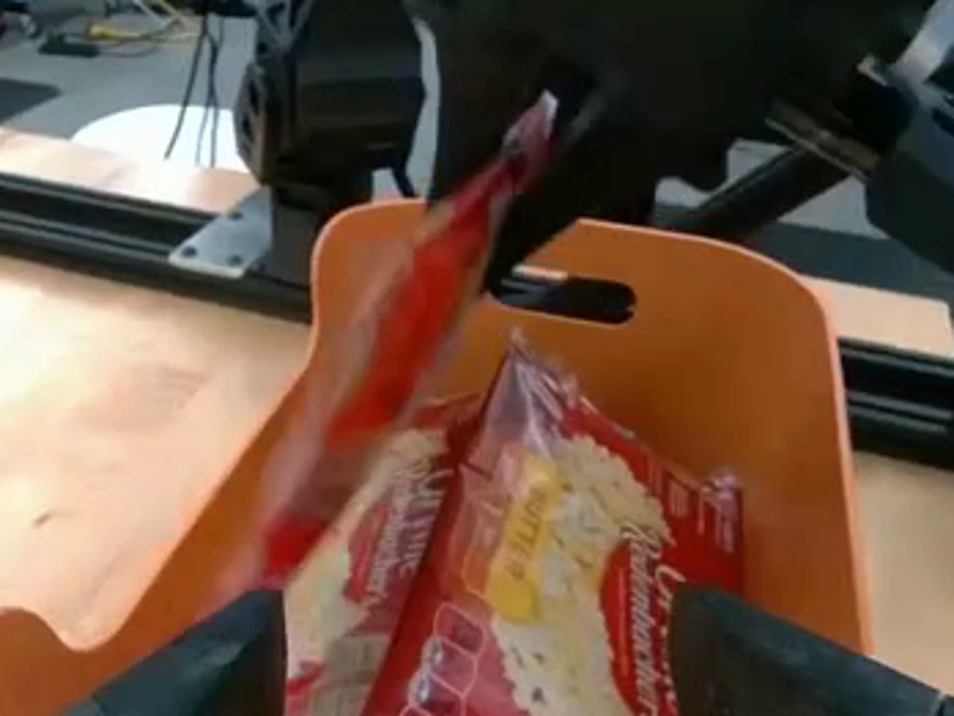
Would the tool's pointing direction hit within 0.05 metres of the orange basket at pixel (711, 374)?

No

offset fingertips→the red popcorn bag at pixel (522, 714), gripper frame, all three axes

Right 0.018 metres; down 0.067 metres; forward 0.079 metres

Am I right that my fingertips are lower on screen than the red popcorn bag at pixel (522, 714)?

No

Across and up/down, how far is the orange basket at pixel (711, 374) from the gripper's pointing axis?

Right 0.105 metres; down 0.021 metres

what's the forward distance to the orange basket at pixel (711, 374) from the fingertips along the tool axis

0.228 metres

